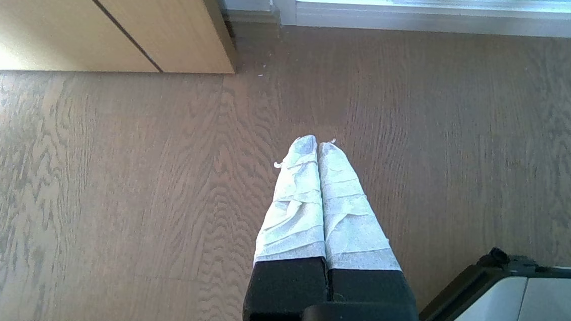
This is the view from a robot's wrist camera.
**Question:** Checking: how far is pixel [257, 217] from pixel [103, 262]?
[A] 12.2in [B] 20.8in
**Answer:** [A] 12.2in

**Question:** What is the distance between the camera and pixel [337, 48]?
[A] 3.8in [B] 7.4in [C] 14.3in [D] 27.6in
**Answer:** [D] 27.6in

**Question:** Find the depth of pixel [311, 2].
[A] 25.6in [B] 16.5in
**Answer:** [A] 25.6in

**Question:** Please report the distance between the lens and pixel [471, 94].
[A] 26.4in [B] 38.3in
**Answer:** [A] 26.4in

